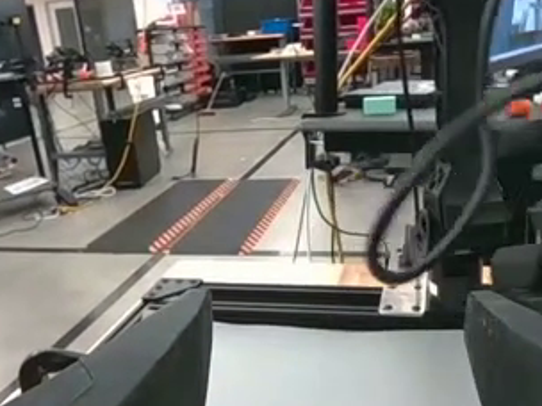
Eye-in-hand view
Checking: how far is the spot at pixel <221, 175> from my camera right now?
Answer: The camera is 4.57 m from the spot at pixel <221, 175>.
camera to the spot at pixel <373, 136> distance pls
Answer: It's 1.07 m away.
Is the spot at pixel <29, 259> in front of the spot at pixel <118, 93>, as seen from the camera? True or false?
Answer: True
